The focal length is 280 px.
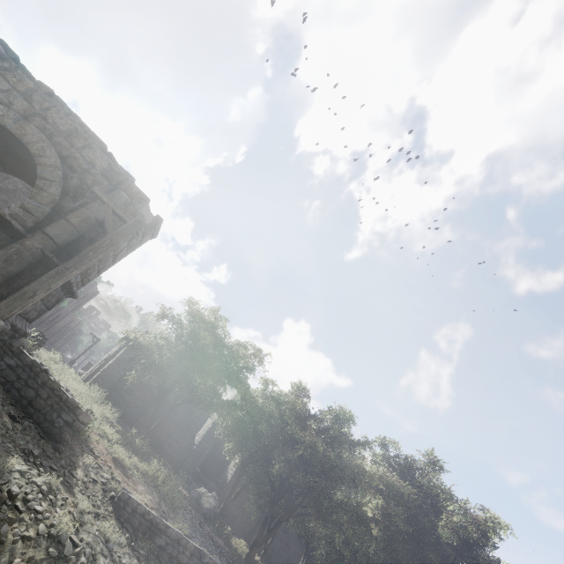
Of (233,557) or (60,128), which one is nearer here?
(60,128)

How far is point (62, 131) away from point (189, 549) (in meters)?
12.8

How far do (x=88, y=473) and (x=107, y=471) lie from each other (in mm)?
942

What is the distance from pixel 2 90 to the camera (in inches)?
332

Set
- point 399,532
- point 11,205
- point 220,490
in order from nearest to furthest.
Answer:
point 11,205 < point 399,532 < point 220,490

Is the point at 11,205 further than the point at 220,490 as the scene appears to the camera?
No

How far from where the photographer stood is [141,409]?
22516 mm

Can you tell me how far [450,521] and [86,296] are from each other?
66.1 m

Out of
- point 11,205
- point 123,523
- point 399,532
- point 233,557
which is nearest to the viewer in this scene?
point 123,523

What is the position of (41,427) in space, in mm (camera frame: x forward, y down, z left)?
(6898, 3568, 5874)

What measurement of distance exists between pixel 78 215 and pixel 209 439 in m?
23.0

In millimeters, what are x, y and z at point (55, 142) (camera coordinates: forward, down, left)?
(8773, -4346, 7060)

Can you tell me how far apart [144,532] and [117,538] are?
1.07 metres

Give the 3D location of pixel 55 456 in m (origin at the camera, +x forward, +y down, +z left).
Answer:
(6.58, 4.08, 5.30)

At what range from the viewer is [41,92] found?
8984mm

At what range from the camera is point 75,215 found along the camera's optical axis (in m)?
8.27

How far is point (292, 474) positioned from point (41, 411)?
10.8m

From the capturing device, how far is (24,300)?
5.81 m

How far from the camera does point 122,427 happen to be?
17.4 meters

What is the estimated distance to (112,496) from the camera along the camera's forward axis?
284 inches

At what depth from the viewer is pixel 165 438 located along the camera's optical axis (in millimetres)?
23156

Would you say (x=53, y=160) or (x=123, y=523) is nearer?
(x=123, y=523)

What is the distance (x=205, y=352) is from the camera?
16875 millimetres
